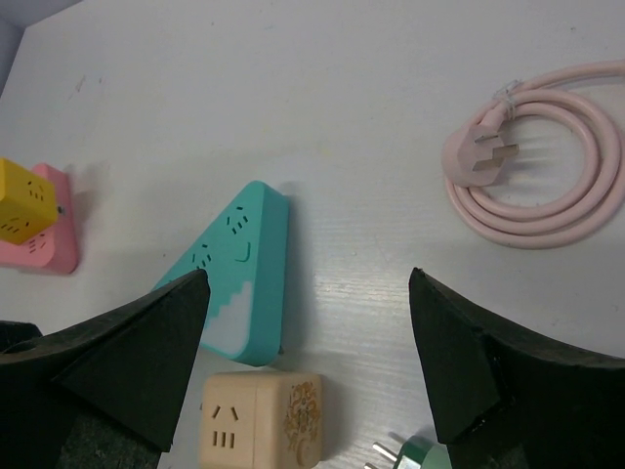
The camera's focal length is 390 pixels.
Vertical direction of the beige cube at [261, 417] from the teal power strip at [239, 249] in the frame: down
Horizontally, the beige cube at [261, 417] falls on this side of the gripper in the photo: left
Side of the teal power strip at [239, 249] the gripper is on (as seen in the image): right
